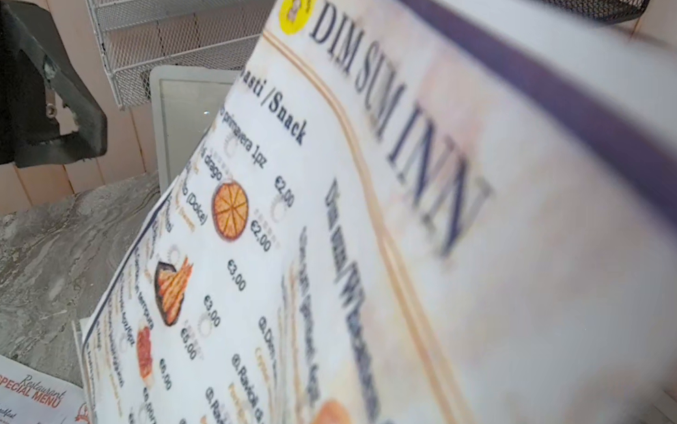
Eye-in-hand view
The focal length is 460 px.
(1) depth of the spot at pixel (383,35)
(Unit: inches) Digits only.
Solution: 3.7
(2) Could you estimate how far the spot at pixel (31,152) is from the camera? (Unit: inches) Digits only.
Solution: 7.4
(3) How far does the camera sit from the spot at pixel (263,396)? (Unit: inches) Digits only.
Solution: 4.2
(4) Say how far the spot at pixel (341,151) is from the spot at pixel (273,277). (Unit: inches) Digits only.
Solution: 1.5
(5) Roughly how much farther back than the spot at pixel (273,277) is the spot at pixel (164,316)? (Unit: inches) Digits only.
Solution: 1.6
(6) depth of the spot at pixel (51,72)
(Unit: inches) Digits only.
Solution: 7.3
